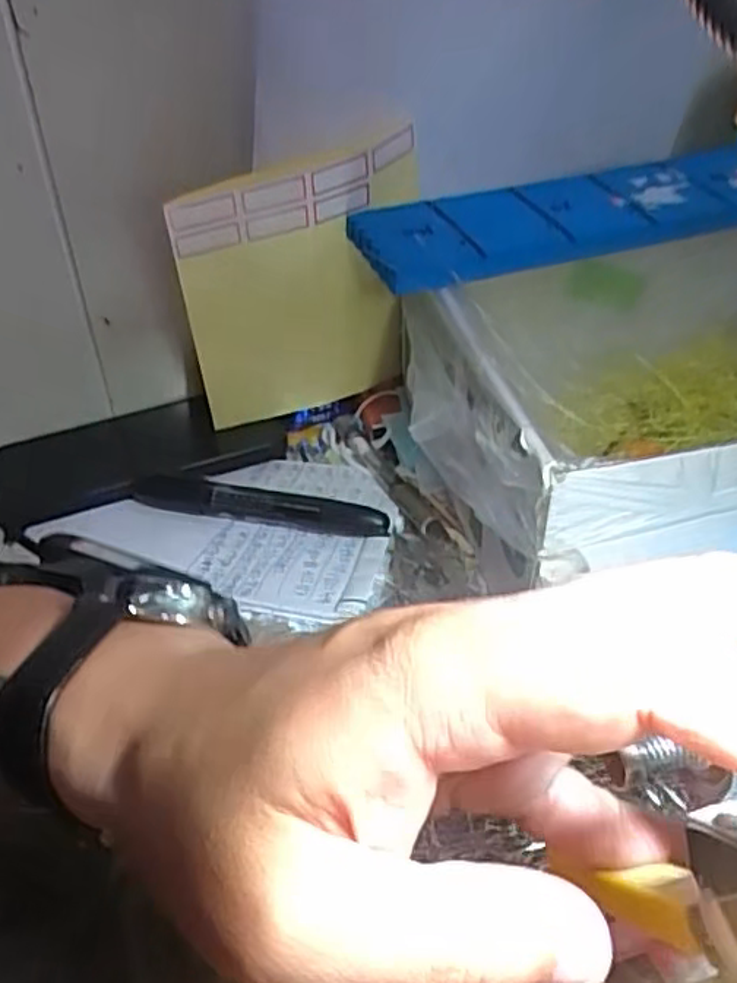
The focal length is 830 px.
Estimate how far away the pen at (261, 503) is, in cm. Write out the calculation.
Opposite edges: (131, 486), (391, 523)
True span parallel to the image plane ≈ 13.4 cm
Apparent span = √((391 - 131)² + (523 - 486)²) = 263 px
Distance = focal length × true span / apparent span = 830 × 13.4 / 263 = 42.3 cm
